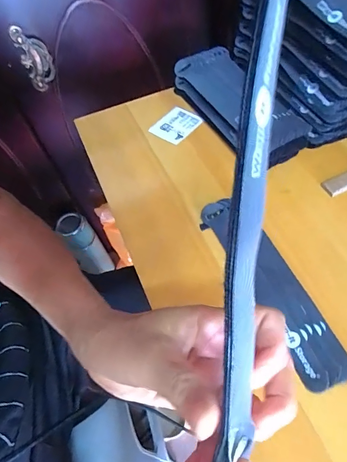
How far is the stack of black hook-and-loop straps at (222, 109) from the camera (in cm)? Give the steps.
Endpoints: (185, 58), (292, 157)
Actual size: about 18.1 cm
Size in pixels = sqrt((292 - 185)^2 + (157 - 58)^2) = 146 px
Focal length: about 340 px
Distance = focal length * actual size / size in pixels = 340 * 18.1 / 146 = 42.2 cm
